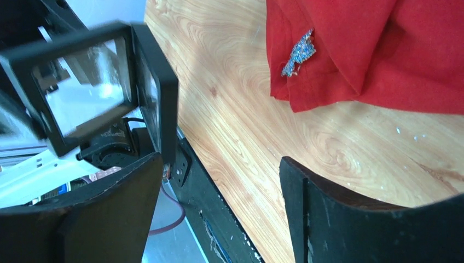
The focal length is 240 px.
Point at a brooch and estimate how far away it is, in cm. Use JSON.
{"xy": [303, 50], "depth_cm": 18.4}
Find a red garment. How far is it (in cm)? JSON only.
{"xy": [386, 62], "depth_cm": 14.9}
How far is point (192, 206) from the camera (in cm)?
41.6
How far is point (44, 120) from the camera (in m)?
0.124
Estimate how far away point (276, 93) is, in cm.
21.7
